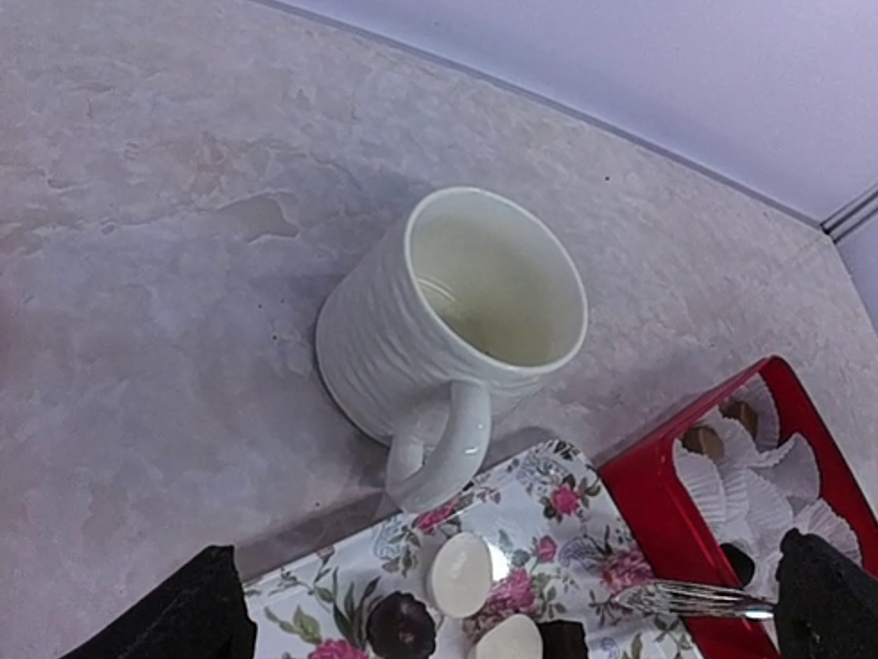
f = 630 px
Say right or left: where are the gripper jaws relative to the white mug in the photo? right
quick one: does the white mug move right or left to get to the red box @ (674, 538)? right
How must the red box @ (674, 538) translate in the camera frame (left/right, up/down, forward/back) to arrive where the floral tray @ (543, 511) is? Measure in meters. left: 0.065 metres, up: 0.013 metres and forward: 0.013 metres
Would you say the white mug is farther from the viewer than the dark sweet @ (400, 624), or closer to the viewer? farther
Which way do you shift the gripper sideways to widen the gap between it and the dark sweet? right
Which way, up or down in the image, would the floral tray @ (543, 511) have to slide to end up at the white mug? up
